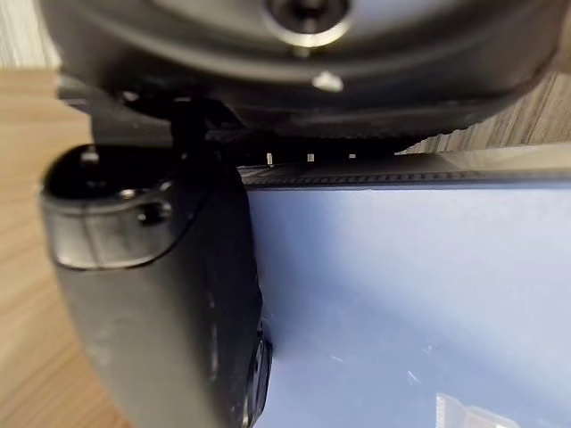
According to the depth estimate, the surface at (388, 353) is seven centimetres from the camera.
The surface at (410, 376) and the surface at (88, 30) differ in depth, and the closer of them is the surface at (88, 30).
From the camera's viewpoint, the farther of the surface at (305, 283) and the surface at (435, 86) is the surface at (305, 283).
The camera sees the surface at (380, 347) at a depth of seven centimetres.
